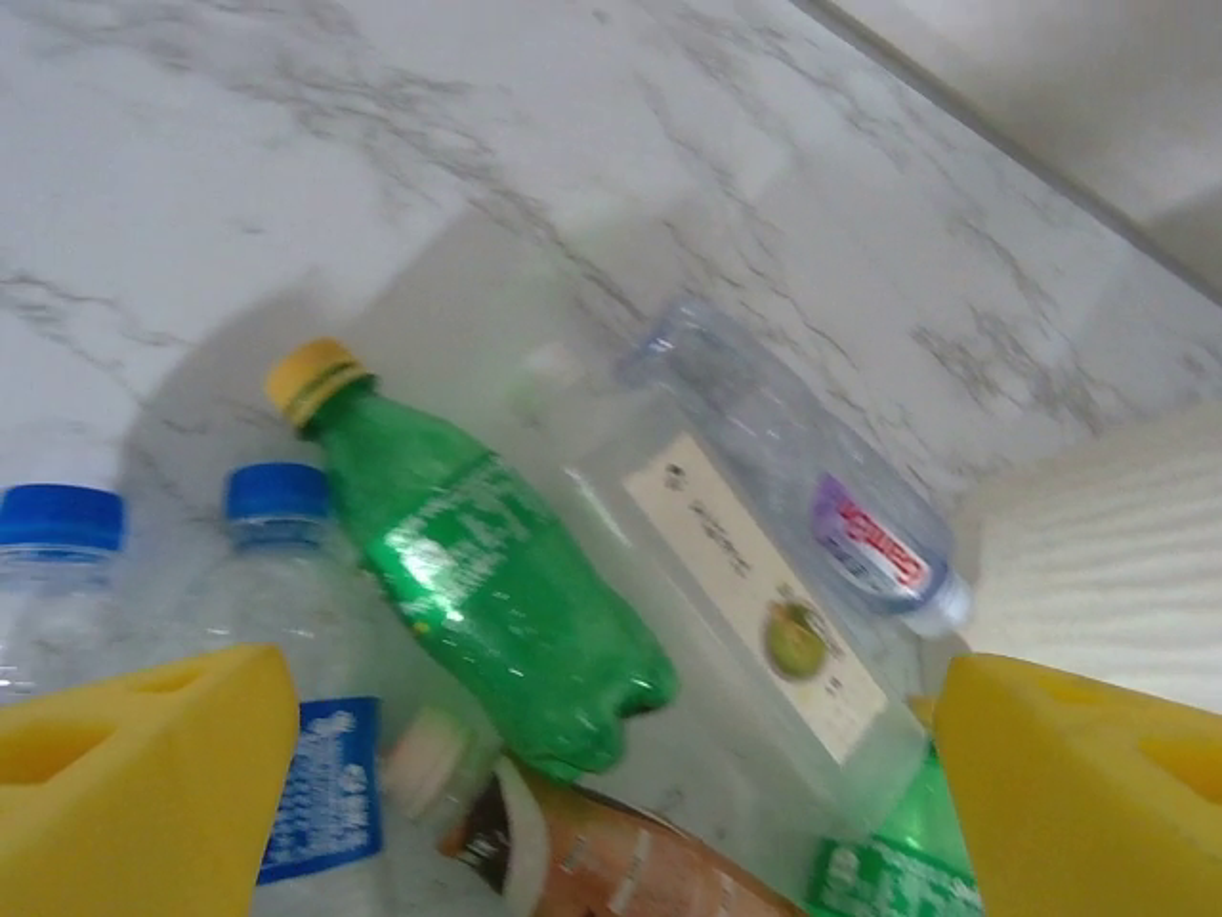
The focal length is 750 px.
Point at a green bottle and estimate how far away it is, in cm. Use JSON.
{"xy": [493, 587], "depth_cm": 21.7}
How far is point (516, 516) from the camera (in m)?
0.225
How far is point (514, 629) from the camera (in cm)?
22.0
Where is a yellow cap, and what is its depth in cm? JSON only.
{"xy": [319, 367], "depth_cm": 23.6}
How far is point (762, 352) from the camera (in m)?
0.304
